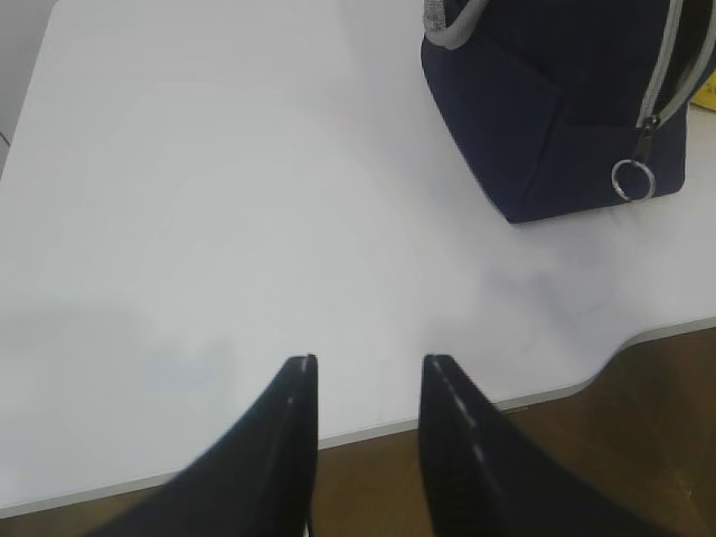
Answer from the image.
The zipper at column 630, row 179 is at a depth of 38.8 cm.
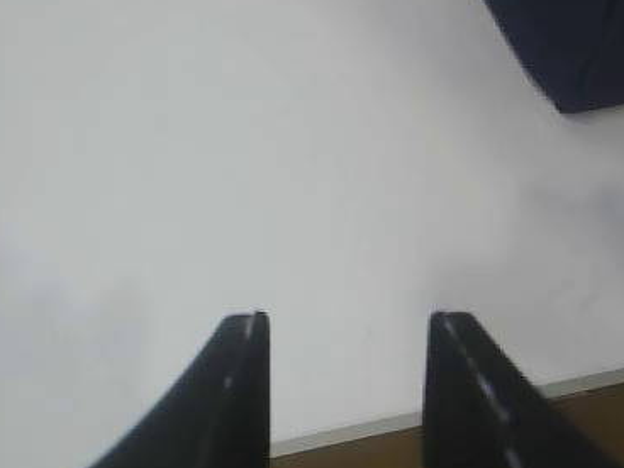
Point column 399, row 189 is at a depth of 40.8 cm.
